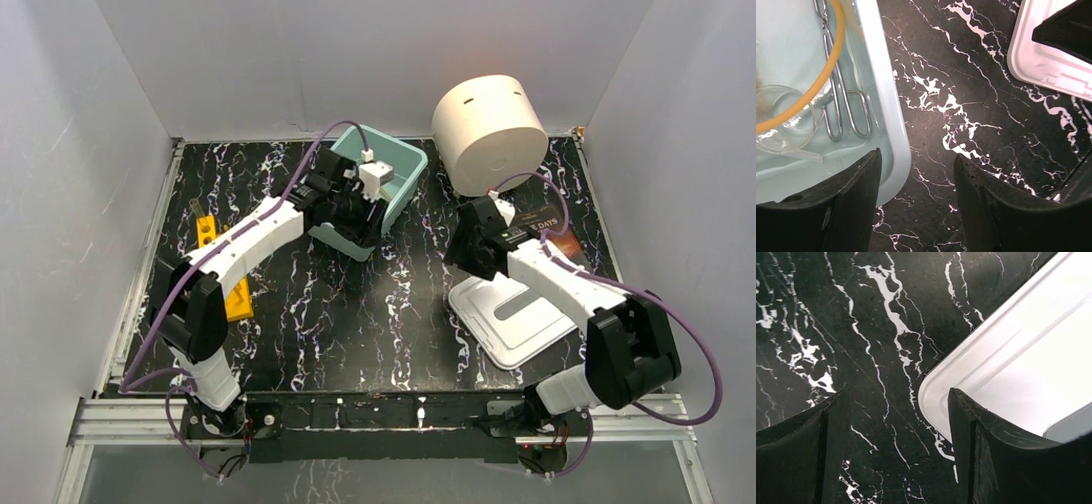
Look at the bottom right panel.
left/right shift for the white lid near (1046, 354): Right 0.102 metres.
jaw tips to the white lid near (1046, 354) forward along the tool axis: 0.036 metres.
